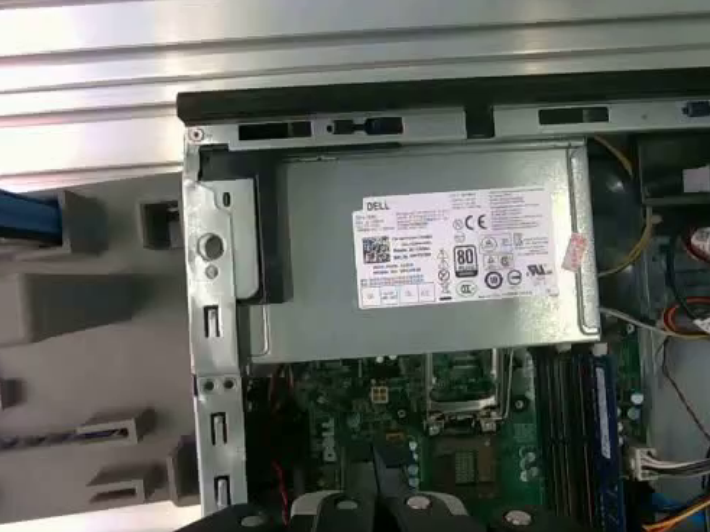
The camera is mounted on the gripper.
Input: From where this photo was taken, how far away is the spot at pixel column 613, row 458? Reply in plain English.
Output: I'd estimate 0.342m.
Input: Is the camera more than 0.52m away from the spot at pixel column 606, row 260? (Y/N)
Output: N.
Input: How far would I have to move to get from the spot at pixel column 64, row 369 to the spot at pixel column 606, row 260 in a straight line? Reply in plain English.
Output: Looks like 0.355m.
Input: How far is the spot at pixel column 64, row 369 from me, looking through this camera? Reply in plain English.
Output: Somewhere near 0.359m.
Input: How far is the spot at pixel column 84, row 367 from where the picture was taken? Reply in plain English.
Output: Looks like 0.360m.
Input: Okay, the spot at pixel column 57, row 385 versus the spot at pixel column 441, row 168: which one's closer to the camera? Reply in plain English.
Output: The spot at pixel column 441, row 168 is closest.
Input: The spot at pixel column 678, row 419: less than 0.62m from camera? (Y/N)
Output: Y.
